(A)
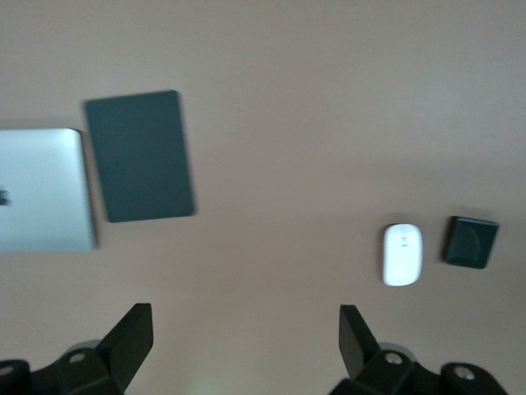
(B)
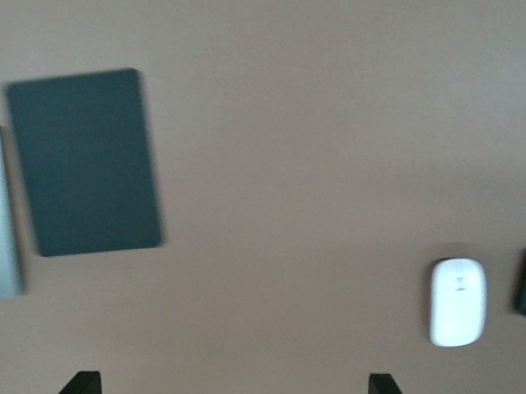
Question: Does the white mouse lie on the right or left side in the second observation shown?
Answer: Right

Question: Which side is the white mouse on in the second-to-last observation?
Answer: Right

